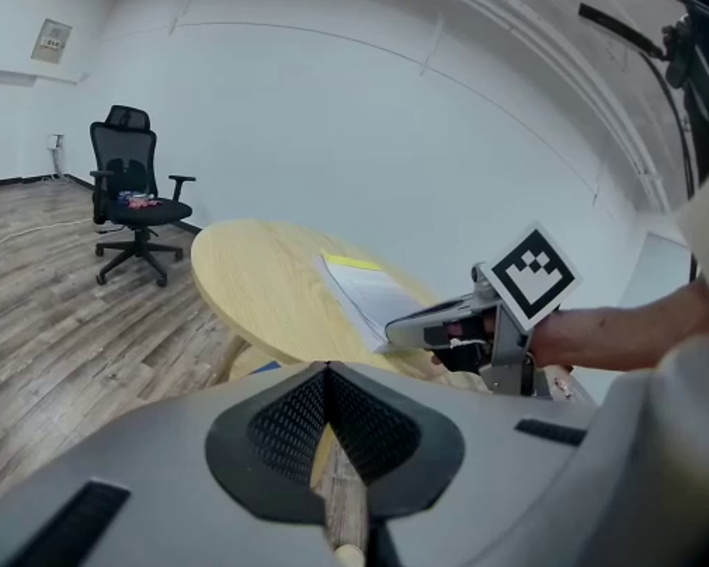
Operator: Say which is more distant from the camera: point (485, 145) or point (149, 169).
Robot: Point (485, 145).
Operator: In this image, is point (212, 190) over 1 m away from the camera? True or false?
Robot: True.
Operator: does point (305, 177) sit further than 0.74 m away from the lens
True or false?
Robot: True.
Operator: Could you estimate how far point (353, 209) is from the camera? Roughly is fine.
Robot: About 1.7 m.
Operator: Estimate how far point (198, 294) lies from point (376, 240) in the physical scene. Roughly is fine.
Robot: About 1.5 m.
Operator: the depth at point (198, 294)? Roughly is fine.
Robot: About 1.2 m.
